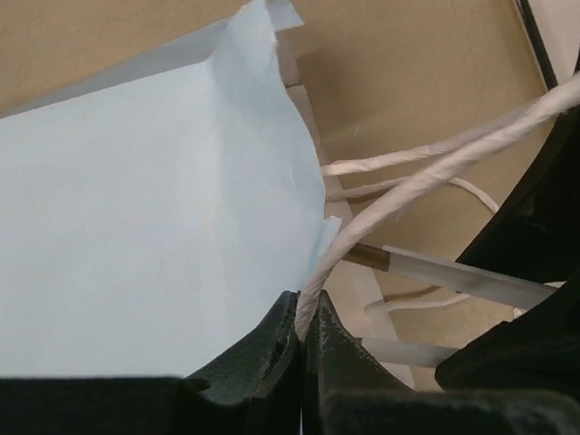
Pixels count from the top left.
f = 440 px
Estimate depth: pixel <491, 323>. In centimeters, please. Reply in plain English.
Measured from the camera, pixel <491, 323> is 26.7cm away.
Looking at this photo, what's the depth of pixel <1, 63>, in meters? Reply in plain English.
From where the picture was taken, pixel <1, 63> is about 0.287m away.
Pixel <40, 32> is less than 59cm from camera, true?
Yes.
